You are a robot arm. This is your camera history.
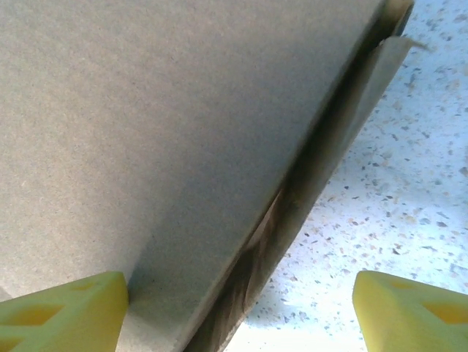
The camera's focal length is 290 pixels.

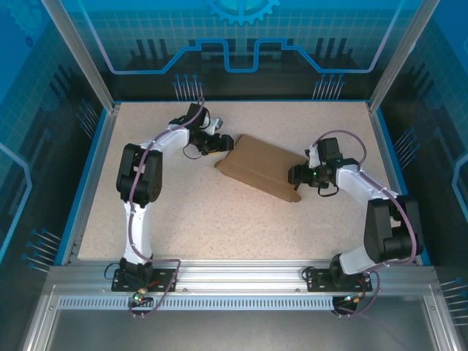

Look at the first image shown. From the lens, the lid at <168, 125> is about 9.3 centimeters away.
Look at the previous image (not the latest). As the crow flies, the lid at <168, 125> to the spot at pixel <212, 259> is 4.5 centimeters.
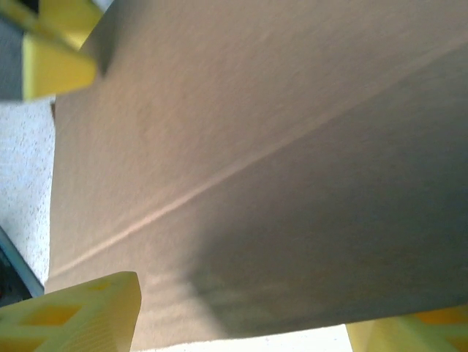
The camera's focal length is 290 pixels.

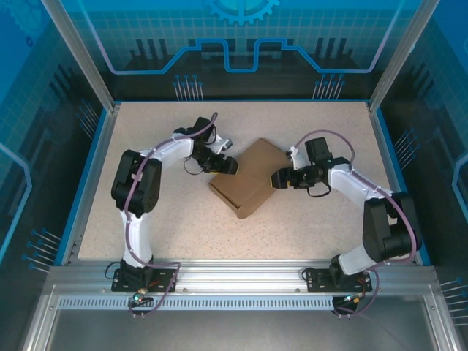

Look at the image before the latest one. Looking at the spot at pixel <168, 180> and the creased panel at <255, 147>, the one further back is the spot at pixel <168, 180>.
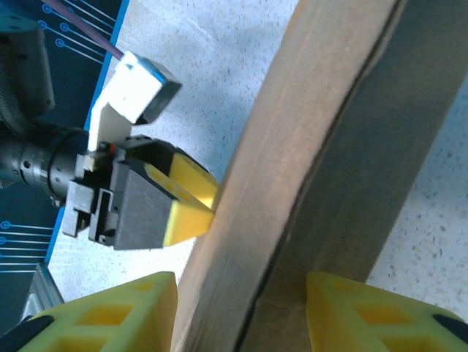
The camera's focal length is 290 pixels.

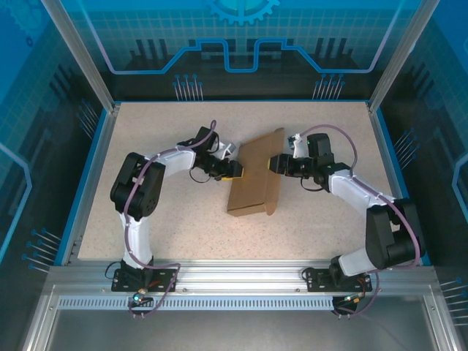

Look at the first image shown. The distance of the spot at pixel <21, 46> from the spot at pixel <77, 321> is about 9.6 centimeters.
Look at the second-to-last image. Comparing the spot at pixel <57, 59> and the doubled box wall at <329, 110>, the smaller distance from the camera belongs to the doubled box wall at <329, 110>.
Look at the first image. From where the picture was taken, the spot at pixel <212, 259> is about 9.2 centimeters away.
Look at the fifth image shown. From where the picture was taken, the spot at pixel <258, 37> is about 31.5 centimeters away.
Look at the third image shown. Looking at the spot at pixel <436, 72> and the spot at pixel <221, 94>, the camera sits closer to the spot at pixel <436, 72>.
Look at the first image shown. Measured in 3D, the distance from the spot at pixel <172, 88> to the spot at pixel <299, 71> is 4.0 centimeters.
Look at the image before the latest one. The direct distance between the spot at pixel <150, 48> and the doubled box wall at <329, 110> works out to 51.0 centimeters.
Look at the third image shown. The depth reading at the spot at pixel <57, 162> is 20.2 centimeters.
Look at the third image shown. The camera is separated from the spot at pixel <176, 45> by 12.9 centimeters.
